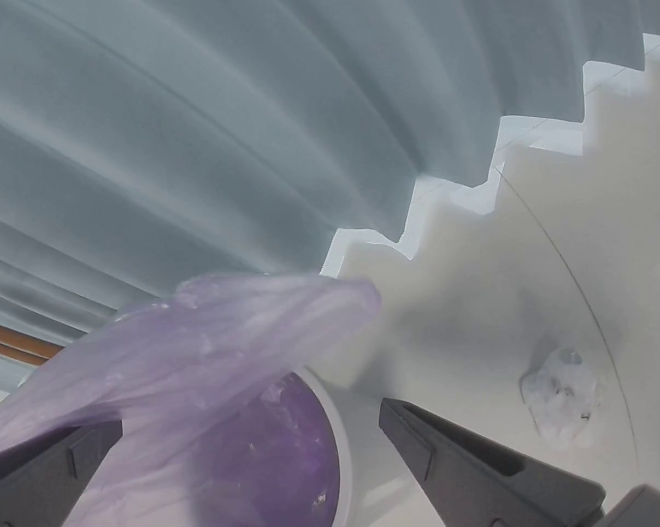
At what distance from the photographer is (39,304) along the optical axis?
19.29 inches

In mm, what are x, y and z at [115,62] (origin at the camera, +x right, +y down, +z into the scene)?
(-255, -269, 245)

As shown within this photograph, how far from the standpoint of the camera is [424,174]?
1.564 feet

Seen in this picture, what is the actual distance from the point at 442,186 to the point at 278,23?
0.377m

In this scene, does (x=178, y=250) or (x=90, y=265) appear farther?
(x=178, y=250)

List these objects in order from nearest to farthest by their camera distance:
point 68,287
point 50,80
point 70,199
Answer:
point 50,80 → point 70,199 → point 68,287

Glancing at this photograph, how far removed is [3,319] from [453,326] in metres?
1.133

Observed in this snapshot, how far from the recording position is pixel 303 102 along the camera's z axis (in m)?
0.292

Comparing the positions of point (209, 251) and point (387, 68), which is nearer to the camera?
point (387, 68)

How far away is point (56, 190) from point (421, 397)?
65.5cm

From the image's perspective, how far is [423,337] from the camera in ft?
1.357

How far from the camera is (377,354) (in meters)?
0.442

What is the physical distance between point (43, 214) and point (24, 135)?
0.468 ft

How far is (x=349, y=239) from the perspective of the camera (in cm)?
58.2

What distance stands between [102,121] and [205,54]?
174 mm

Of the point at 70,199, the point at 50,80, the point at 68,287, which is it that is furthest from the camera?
the point at 68,287

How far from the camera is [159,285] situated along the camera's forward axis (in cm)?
47.5

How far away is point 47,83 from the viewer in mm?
194

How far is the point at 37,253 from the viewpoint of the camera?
0.372 m

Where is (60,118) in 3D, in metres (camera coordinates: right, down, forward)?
(-0.312, -0.188, 0.216)

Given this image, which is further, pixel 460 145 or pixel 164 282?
pixel 164 282

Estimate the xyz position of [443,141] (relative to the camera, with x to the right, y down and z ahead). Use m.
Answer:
(0.163, -0.166, 0.377)

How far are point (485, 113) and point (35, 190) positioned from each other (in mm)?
704
